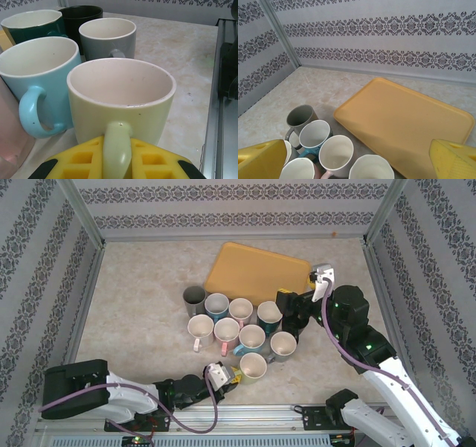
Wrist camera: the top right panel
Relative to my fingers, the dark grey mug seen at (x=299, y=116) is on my left.
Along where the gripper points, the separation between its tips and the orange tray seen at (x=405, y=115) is 0.33 m.
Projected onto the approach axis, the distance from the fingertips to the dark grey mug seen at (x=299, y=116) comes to 0.31 m.
